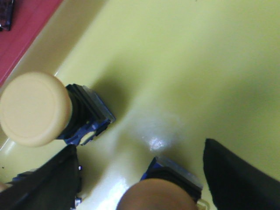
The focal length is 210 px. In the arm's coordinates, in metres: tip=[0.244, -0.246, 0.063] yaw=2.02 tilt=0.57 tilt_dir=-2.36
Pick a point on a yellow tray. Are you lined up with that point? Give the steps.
Yellow tray: pixel (188, 57)
Spot straight below the gripper: (157, 153)
Offset right in the image: about 0.028 m
Offset up in the image: about 0.074 m
Image right, in the arm's axes = (cos(yaw), sin(yaw)) = (cos(2.02), sin(2.02)) = (-0.434, 0.901)
Image up, in the arm's axes = (-sin(yaw), cos(yaw)) = (-0.901, -0.434)
Move = offset right * image right + offset up * image up = 0.028 * (-0.434, 0.901) + 0.074 * (-0.901, -0.434) = (-0.079, -0.007) m
Goal = tip + move = (0.244, -0.246) + (-0.079, -0.007) = (0.165, -0.253) m
Distance to move = sqrt((-0.079)^2 + (-0.007)^2) = 0.079 m
Lined up (within 0.02 m)? 0.079 >= 0.02, so no
